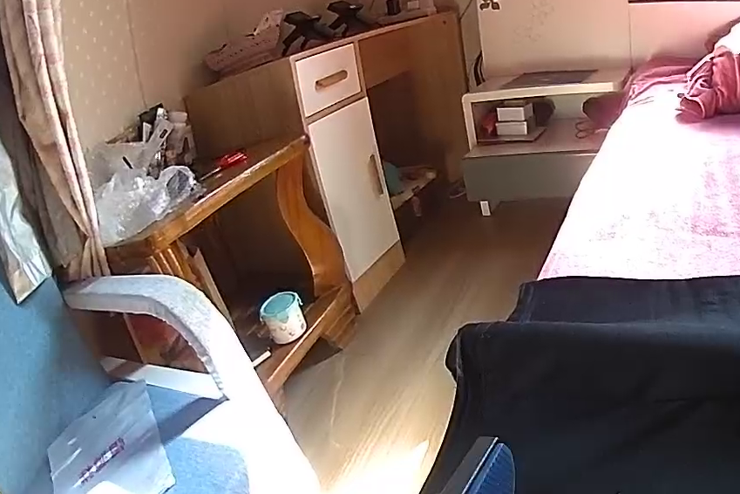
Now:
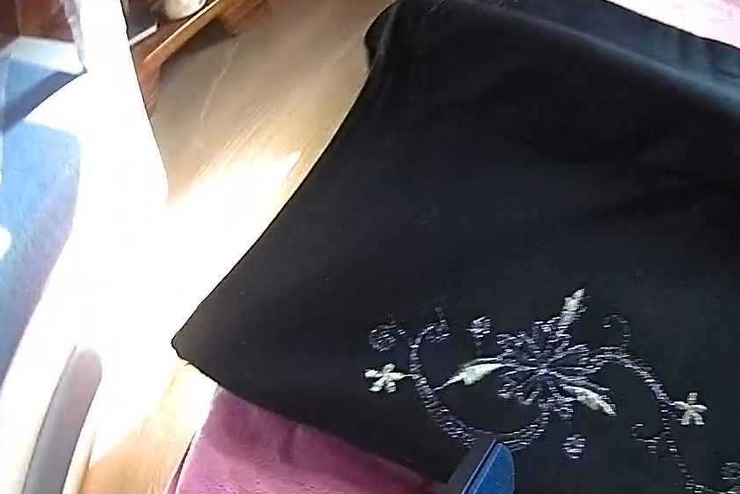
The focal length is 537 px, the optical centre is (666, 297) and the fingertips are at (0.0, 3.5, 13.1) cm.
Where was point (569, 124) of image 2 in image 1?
[594, 389]
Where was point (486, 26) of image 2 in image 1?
[523, 338]
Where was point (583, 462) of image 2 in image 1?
out of view
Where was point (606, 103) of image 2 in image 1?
[614, 367]
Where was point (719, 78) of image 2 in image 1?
[701, 312]
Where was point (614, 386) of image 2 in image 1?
out of view
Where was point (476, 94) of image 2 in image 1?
[528, 388]
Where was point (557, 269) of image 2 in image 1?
[604, 485]
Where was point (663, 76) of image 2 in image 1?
[654, 334]
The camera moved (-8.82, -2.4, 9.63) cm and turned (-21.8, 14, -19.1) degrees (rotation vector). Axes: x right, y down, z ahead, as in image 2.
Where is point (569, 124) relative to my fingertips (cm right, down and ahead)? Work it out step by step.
Match in image 1: (594, 389)
Lens distortion: small
Corrected for the turn = (594, 389) rotated by (21.8, -14, 19.1) degrees = (458, 129)
Shift in x = 458 − 569 = -111 px
Pixels from centre = 458 − 666 = -208 px
Depth = (focal length × move right − pixels from centre × move ahead) ÷ shift = (537 × (-8.82) − (-208) × 9.63) ÷ (-111) = (-4736.34 − (-2003.04)) ÷ (-111) = -2733.3 ÷ (-111) = 24.6 cm
Right of the camera ≈ -4.7 cm
Down from the camera ≈ -8.3 cm
From the fingertips = (right, down, depth) − fingertips = (-4.7, -8.3, 24.6) − (0.0, 3.5, 13.1) = (-4.7, -11.8, 11.5) cm
If I closed now, would that point be between the fingertips? no
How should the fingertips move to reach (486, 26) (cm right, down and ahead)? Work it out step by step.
Match in image 1: (523, 338)
Lens distortion: too large to triangulate
Depth ≈ 24.9 cm
Right of the camera ≈ -9.6 cm
Down from the camera ≈ -14.4 cm
From the fingertips = (right, down, depth) − fingertips = (-9.6, -14.4, 24.9) − (0.0, 3.5, 13.1) = (-9.6, -17.9, 11.8) cm
If I closed now, would that point be between the fingertips? no
